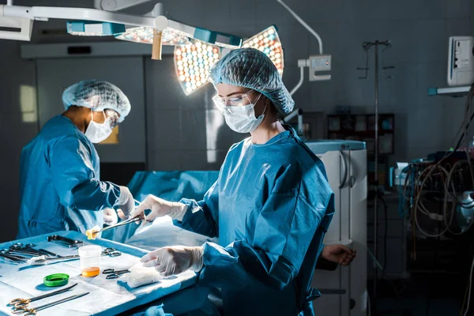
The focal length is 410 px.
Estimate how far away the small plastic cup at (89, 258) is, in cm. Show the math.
Endpoints: (89, 244), (89, 277)
True size ≈ 10.5 cm
Size in pixels = 277 − 244 = 33 px
Depth = focal length × true size ÷ size in pixels = 410 × 10.5 ÷ 33 = 130.5 cm
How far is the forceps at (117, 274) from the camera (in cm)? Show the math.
Endpoints: (102, 272), (129, 272)
True size ≈ 8.5 cm
Size in pixels = 129 − 102 = 27 px
Depth = focal length × true size ÷ size in pixels = 410 × 8.5 ÷ 27 = 129.1 cm
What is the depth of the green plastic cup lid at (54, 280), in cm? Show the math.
Endpoints: (43, 280), (69, 279)
True size ≈ 7.9 cm
Size in pixels = √((69 − 43)² + (280 − 279)²) = 26 px
Depth = focal length × true size ÷ size in pixels = 410 × 7.9 ÷ 26 = 124.6 cm
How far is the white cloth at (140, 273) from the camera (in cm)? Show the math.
Endpoints: (119, 279), (156, 270)
True size ≈ 11.5 cm
Size in pixels = √((156 − 119)² + (279 − 270)²) = 38 px
Depth = focal length × true size ÷ size in pixels = 410 × 11.5 ÷ 38 = 124.1 cm
